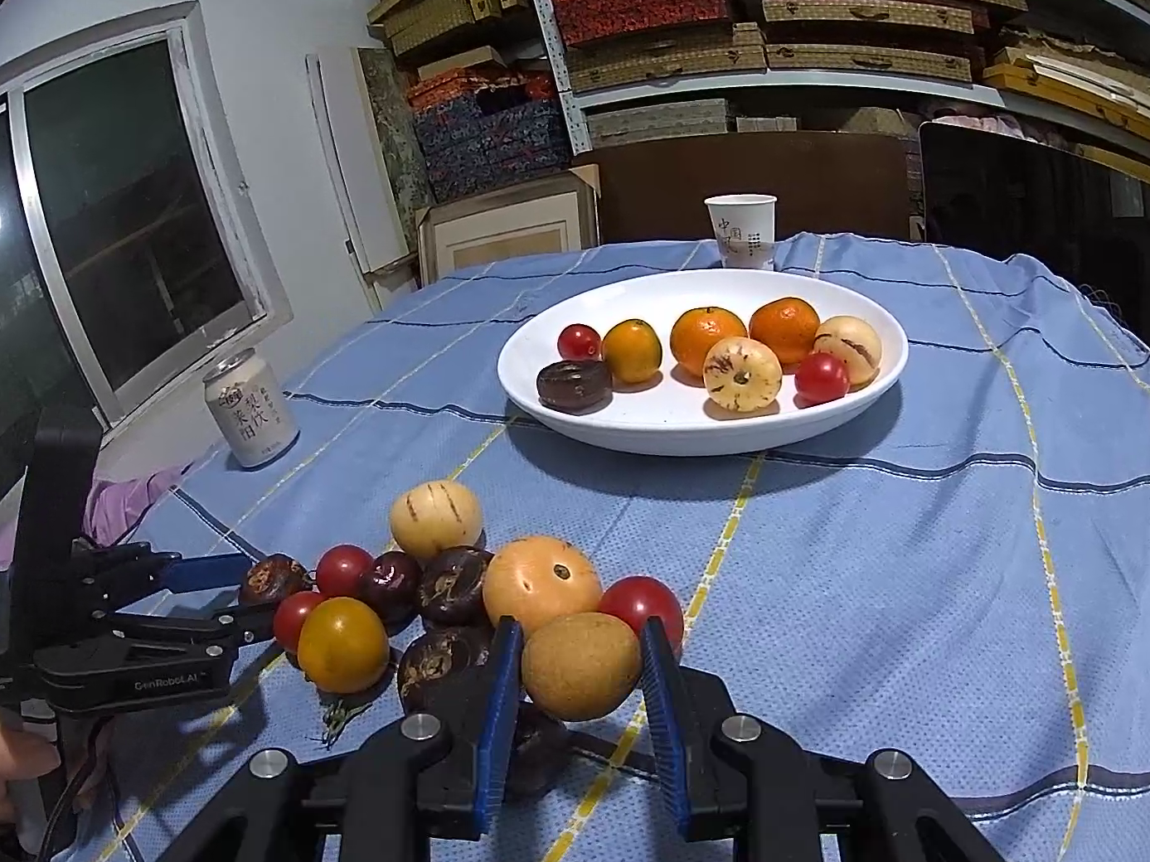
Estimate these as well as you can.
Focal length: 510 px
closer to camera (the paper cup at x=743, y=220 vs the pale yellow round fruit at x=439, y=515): the pale yellow round fruit
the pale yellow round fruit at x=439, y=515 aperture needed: 0.041 m
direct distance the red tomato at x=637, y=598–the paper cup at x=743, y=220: 0.418 m
